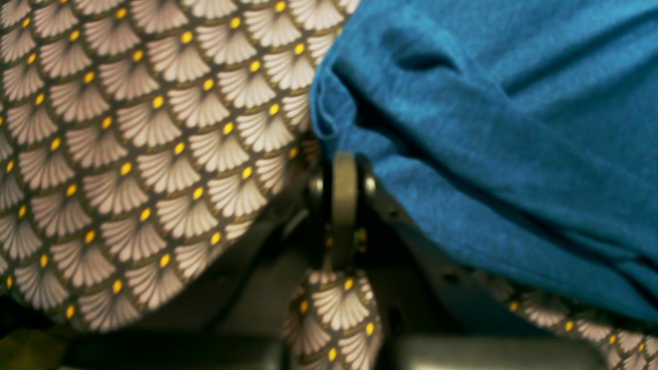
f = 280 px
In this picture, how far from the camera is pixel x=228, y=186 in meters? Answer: 0.156 m
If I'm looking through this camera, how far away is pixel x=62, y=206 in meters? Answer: 0.146 m
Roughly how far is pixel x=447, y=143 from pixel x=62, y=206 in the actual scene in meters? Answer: 0.204 m
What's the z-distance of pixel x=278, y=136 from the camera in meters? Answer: 0.161 m
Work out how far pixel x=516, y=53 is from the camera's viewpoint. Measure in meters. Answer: 0.148 m
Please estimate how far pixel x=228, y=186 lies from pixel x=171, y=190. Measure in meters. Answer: 0.030 m
